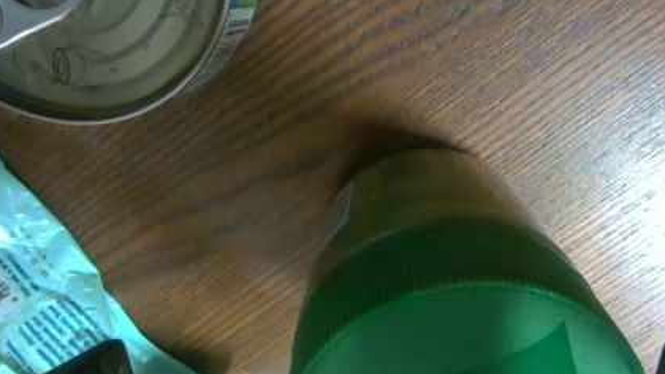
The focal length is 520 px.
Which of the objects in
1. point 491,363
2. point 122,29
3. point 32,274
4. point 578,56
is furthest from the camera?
point 32,274

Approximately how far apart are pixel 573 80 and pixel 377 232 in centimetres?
8.7

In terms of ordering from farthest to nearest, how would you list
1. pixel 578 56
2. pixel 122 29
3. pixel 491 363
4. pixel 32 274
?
pixel 32 274
pixel 578 56
pixel 122 29
pixel 491 363

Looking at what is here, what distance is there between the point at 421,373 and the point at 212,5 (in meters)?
0.090

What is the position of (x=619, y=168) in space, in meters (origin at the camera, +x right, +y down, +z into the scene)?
(0.092, -0.006, 0.154)

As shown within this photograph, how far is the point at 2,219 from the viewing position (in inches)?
6.49

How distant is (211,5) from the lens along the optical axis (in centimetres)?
12.0

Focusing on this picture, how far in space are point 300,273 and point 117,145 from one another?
0.069 metres

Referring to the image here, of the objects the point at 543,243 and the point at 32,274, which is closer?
the point at 543,243

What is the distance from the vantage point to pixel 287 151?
0.161 meters

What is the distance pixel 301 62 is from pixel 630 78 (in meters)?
0.099

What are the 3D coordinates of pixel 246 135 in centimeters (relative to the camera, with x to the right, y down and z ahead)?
(-2.6, -1.6, 16.1)

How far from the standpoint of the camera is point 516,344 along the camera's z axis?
82 millimetres

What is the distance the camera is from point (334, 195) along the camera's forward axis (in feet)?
0.540

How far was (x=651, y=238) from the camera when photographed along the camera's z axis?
160 mm

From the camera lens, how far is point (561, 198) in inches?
6.24

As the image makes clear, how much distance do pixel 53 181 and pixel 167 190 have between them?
0.035 meters

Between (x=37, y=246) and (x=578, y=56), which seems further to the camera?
(x=37, y=246)

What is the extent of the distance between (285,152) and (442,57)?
0.182 ft

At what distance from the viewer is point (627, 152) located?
15.2 centimetres

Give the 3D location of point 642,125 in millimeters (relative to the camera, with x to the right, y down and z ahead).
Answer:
(97, -19, 149)

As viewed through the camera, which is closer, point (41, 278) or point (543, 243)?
point (543, 243)

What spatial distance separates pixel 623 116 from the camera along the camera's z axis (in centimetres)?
14.8
